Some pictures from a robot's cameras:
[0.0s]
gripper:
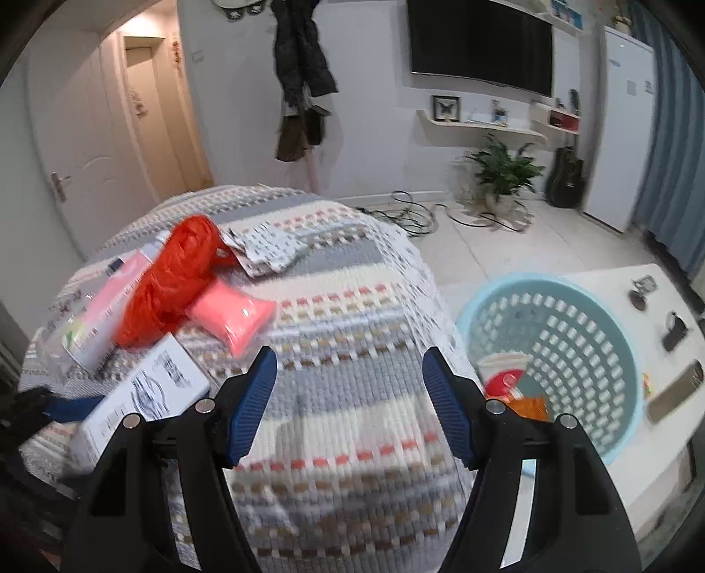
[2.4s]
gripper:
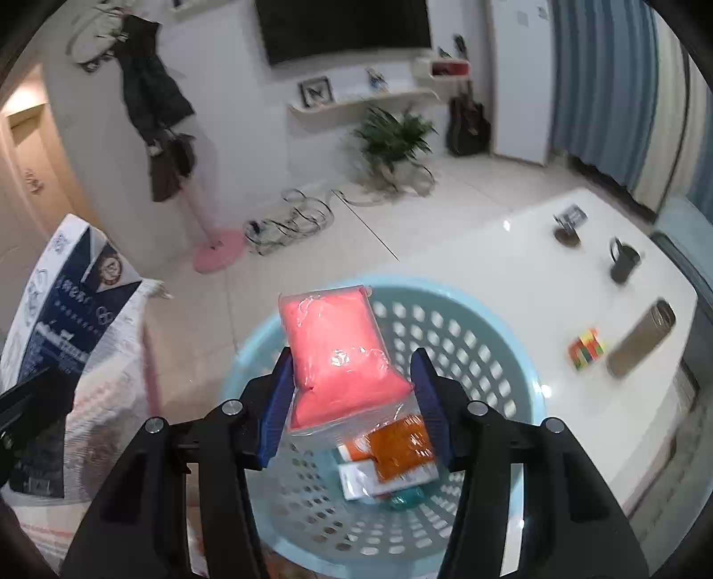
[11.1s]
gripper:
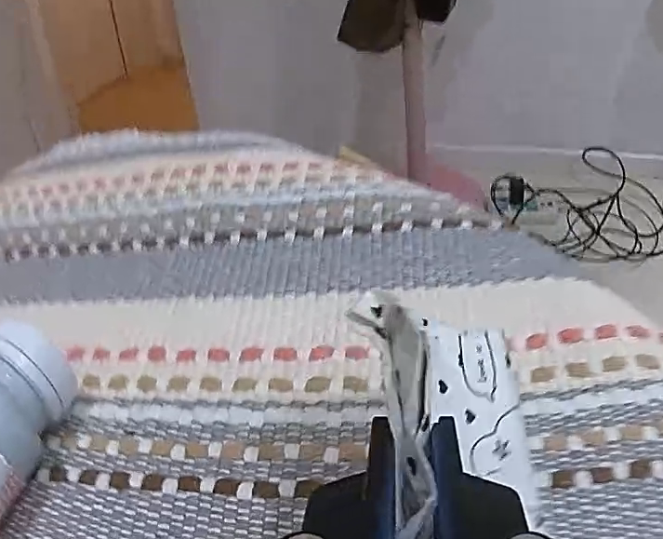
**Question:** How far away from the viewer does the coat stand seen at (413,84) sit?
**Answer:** It's 54.2 in away.

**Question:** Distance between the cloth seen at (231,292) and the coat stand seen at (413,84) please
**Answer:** The distance is about 49.6 in.

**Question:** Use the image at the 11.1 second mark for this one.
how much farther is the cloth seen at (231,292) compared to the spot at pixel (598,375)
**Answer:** Around 2.3 in, I think.

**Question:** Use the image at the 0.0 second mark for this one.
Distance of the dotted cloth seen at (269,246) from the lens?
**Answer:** Approximately 9.6 in.

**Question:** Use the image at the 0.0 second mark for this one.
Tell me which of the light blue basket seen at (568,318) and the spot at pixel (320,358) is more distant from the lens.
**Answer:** The light blue basket seen at (568,318) sits farther back.

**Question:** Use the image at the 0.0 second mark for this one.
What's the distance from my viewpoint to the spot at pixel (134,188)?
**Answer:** Roughly 61.6 in from the viewpoint.

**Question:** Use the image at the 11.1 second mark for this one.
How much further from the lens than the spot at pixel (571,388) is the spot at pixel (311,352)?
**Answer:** Estimated 1.1 in.

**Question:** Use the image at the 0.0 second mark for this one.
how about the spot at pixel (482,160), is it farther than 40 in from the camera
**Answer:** Yes

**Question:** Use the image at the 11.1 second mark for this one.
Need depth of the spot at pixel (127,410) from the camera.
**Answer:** It's roughly 7.6 in from the lens.

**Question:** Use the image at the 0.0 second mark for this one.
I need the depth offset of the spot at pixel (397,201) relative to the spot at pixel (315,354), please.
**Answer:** 63.9 in farther.

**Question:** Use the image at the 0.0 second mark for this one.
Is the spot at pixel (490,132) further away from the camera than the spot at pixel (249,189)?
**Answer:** Yes

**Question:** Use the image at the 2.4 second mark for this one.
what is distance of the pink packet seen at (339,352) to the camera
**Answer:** The pink packet seen at (339,352) sits about 4.2 in away.

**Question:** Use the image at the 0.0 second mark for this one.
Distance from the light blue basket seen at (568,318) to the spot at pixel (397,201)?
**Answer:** Roughly 64.1 in in a straight line.

